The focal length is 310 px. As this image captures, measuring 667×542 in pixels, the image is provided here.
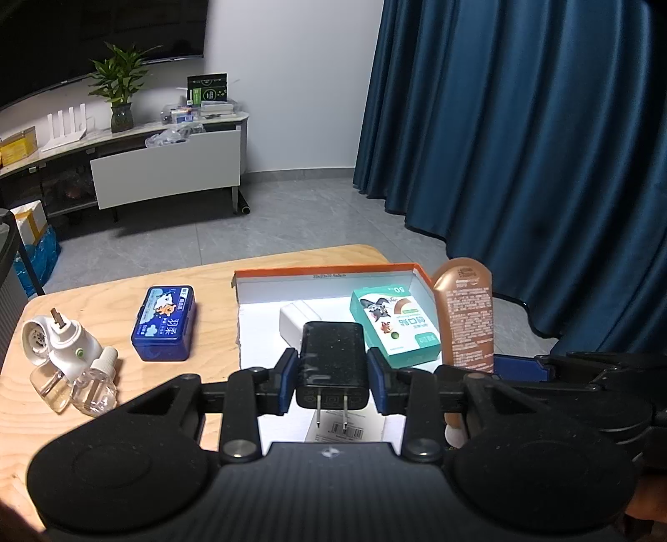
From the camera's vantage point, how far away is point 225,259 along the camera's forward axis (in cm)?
107.0

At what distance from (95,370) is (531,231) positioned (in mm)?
1151

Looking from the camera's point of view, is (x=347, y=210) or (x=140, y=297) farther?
(x=347, y=210)

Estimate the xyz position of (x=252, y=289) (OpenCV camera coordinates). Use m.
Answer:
(-0.093, 0.004, 0.349)

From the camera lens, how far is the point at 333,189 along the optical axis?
169.0cm

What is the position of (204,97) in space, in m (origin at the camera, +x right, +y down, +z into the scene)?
(-0.589, -0.862, 1.153)

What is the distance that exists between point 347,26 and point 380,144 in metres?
0.69

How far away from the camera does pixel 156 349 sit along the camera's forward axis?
0.878 ft

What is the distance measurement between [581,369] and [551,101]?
94.9 centimetres

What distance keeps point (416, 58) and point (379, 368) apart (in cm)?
146.2

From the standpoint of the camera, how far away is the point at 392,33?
1149mm

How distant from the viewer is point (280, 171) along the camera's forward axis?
1.66 m

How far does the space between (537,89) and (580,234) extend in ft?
1.62

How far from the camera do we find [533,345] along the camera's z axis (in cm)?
89.0

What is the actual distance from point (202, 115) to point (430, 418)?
1.39 m

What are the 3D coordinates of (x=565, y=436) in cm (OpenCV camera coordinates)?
(5.5, 3.6, 5.2)

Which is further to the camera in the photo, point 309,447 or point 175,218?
point 175,218

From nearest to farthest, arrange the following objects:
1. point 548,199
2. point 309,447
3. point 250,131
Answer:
point 309,447
point 548,199
point 250,131

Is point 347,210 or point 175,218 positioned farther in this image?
point 347,210

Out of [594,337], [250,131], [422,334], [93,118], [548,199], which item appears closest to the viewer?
[422,334]

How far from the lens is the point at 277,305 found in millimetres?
362

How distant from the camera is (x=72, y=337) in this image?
0.701ft

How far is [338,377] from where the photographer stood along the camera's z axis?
0.14m
